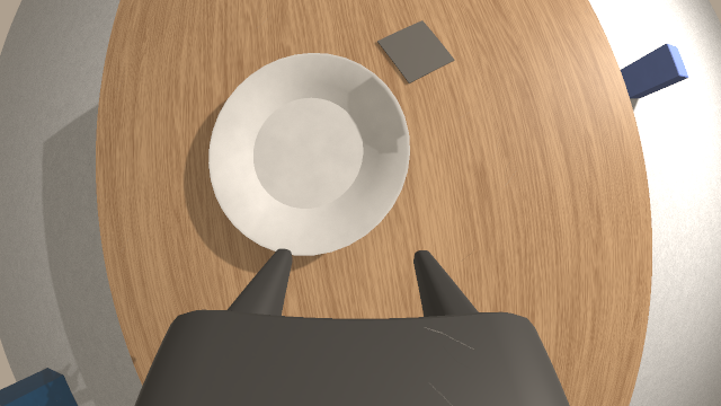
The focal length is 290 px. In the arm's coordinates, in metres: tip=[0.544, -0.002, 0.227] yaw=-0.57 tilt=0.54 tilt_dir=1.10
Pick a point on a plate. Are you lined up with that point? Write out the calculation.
Plate: at (309, 153)
Spot straight below the gripper: (362, 230)
Error right in the picture: about -0.051 m
Error up in the picture: about 0.070 m
Picture right, in the arm's axes = (cos(yaw), sin(yaw)) = (cos(-0.57), sin(-0.57)) = (0.842, -0.540)
Picture up, in the arm's axes = (-sin(yaw), cos(yaw)) = (0.540, 0.842)
Move = error right * picture right + error up * picture up = -0.051 * (0.842, -0.540) + 0.070 * (0.540, 0.842) = (-0.005, 0.086) m
Goal = tip + move = (0.544, -0.002) + (-0.005, 0.086) = (0.539, 0.084) m
Distance to move = sqrt((-0.005)^2 + 0.086^2) = 0.086 m
Lined up (within 0.02 m)? 0.086 >= 0.02, so no
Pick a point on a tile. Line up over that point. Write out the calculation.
Tile: at (416, 51)
Spot straight below the gripper: (362, 230)
Error right in the picture: about 0.054 m
Error up in the picture: about 0.181 m
Picture right, in the arm's axes = (cos(yaw), sin(yaw)) = (cos(-0.57), sin(-0.57)) = (0.842, -0.540)
Picture up, in the arm's axes = (-sin(yaw), cos(yaw)) = (0.540, 0.842)
Move = error right * picture right + error up * picture up = 0.054 * (0.842, -0.540) + 0.181 * (0.540, 0.842) = (0.143, 0.123) m
Goal = tip + move = (0.544, -0.002) + (0.143, 0.123) = (0.687, 0.121) m
Distance to move = sqrt(0.143^2 + 0.123^2) = 0.189 m
Lined up before the move (within 0.02 m)? 0.189 >= 0.02, so no
